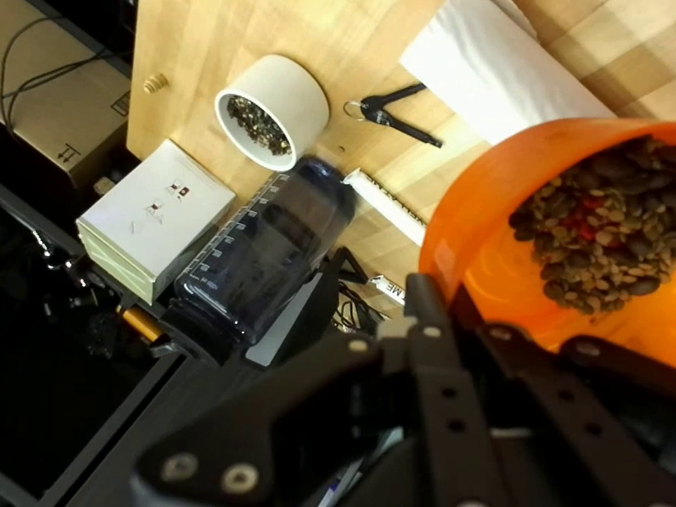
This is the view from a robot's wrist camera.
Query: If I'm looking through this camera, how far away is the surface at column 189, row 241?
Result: 63.7 centimeters
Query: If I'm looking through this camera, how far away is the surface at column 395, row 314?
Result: 67.1 centimeters
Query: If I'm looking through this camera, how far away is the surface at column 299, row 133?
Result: 41.0 centimeters
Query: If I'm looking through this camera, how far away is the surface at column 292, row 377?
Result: 10.6 centimeters
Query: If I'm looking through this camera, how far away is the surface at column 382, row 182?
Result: 47.9 centimeters
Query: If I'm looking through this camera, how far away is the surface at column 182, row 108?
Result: 59.3 centimeters
